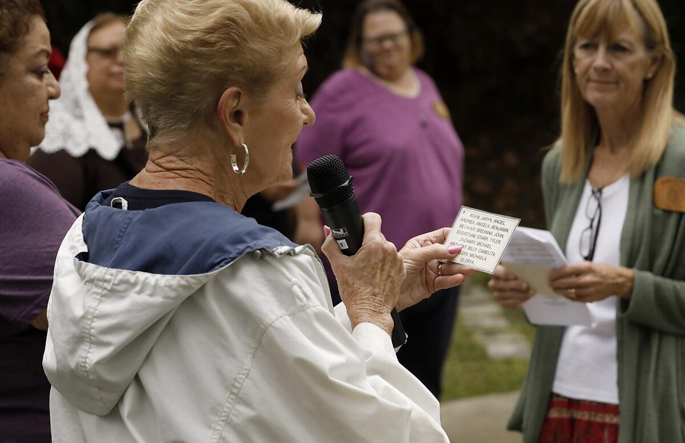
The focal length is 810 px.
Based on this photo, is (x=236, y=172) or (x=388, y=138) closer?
(x=236, y=172)

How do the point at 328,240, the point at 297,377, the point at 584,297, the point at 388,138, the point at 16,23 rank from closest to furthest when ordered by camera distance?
the point at 297,377 < the point at 328,240 < the point at 16,23 < the point at 584,297 < the point at 388,138

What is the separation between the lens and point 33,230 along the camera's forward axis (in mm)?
1982

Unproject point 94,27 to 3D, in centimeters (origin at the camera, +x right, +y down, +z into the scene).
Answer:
(-132, -103, 428)

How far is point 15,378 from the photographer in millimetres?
2014

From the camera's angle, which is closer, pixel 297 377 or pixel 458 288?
pixel 297 377

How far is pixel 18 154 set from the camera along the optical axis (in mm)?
2318

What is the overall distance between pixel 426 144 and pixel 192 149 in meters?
3.06

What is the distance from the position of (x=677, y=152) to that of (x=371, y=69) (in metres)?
2.39

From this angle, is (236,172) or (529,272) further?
(529,272)

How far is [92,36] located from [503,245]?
10.0 feet

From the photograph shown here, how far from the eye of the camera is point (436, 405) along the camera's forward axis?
1650 millimetres

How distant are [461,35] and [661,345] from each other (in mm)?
10368

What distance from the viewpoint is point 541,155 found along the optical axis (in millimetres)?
11836

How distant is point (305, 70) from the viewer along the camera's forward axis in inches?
68.0

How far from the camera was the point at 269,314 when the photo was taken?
1420 millimetres

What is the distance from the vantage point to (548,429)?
2809 millimetres

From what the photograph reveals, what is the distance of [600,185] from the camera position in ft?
9.53

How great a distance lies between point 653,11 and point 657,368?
127 cm

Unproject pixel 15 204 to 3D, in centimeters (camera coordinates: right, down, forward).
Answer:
(-80, -4, 198)

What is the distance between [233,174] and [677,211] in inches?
64.7

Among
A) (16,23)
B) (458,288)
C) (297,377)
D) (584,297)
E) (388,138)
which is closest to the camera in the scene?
(297,377)

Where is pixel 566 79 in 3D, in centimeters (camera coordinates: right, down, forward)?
(87, -56, 314)
